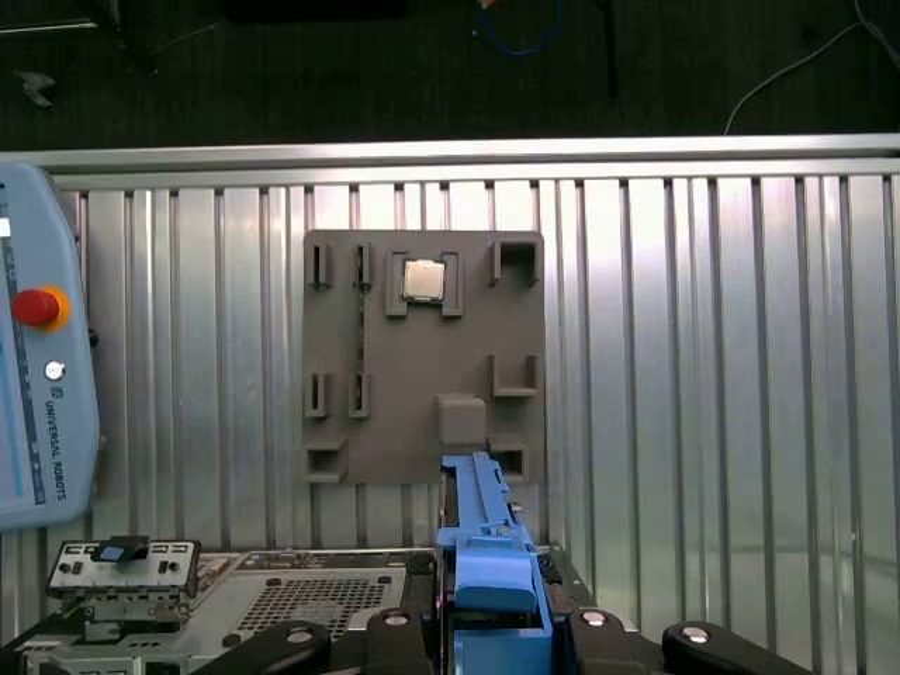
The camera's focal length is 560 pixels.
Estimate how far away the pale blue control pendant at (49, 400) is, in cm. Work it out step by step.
Actual span ≈ 27.6 cm
Endpoints: (49, 182), (49, 525)
Apparent span = 525 - 182 = 343 px
Distance = focal length · actual span / apparent span = 560 · 27.6 / 343 = 45.1 cm
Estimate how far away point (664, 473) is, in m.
0.484
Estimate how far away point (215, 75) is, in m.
1.313
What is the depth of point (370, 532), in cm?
47.9
